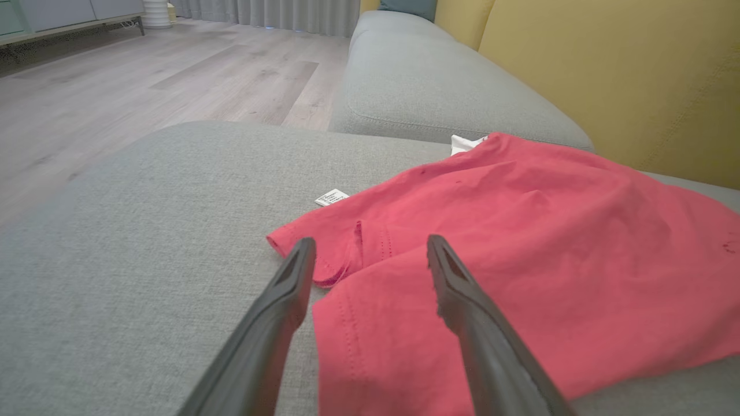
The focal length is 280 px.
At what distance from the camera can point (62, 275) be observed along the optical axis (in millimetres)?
168

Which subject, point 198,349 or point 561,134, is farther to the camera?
point 561,134

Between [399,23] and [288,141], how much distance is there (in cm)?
155.3

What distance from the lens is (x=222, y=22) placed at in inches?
117.78

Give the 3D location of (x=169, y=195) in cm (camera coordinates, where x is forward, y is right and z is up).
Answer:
(23.3, -16.7, 2.1)

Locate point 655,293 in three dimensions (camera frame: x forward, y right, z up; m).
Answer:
(0.173, 0.184, -0.047)

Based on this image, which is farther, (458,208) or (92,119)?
(92,119)

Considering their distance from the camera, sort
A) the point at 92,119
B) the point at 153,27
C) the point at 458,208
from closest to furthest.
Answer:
the point at 458,208, the point at 92,119, the point at 153,27

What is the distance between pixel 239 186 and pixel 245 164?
0.040 meters

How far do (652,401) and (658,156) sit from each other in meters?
0.593

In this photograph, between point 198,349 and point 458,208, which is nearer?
point 198,349

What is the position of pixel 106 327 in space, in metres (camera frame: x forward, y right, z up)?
(0.147, -0.142, -0.058)

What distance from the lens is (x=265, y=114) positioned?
4.169 ft

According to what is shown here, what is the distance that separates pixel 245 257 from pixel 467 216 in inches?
6.62

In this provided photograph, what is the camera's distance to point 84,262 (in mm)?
177

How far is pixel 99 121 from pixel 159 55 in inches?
42.18

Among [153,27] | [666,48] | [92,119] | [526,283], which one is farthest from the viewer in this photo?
[153,27]

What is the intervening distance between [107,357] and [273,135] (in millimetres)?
277

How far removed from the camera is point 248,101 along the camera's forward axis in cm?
136.6

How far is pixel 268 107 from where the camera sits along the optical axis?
1.350m

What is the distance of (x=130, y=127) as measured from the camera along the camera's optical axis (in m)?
1.045

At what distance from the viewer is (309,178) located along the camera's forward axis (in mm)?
264

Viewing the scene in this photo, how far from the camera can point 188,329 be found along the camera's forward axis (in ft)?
0.490
